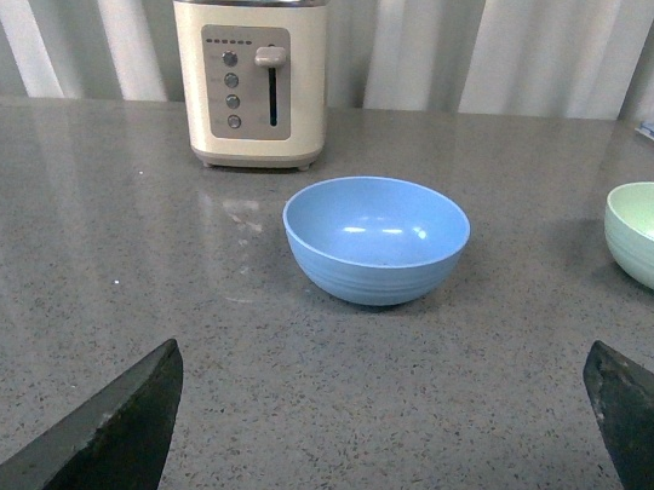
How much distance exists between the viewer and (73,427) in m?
0.072

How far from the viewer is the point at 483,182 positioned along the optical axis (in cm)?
55.1

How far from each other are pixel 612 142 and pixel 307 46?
486 millimetres

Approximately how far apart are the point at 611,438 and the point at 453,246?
0.261 meters

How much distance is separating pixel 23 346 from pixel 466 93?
689mm

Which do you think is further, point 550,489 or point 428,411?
point 428,411

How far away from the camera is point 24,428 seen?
25.4 centimetres

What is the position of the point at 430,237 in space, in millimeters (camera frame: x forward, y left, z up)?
(392, -84, 6)

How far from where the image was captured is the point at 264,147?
522 millimetres

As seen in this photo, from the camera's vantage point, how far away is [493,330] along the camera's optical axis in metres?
0.330

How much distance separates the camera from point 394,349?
0.313 meters

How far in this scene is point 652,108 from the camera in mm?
734

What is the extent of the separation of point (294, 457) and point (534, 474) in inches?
4.77

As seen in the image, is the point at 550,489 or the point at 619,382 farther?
the point at 550,489

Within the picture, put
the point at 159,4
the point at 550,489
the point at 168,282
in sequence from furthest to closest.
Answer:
the point at 159,4, the point at 168,282, the point at 550,489

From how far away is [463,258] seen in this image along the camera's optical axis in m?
0.409

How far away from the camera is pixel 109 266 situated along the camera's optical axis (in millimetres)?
384

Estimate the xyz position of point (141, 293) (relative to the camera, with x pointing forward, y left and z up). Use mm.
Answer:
(356, 137, -36)

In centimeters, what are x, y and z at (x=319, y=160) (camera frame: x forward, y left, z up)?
(58.8, 0.9, 10.2)

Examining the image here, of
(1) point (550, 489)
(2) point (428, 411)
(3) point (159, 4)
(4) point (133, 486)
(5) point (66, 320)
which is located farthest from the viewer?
(3) point (159, 4)

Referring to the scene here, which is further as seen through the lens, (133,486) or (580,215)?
(580,215)

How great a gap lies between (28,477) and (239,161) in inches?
19.27
